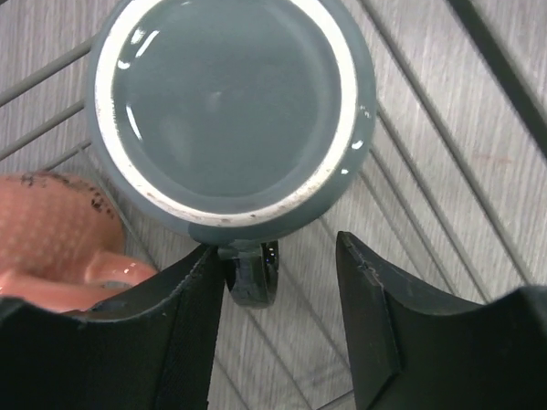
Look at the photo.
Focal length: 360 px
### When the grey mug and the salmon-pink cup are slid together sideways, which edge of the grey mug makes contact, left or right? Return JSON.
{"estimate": "left"}

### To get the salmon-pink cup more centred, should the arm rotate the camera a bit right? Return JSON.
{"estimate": "no"}

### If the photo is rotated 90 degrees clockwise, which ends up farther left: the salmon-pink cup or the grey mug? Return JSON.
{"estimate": "the salmon-pink cup"}

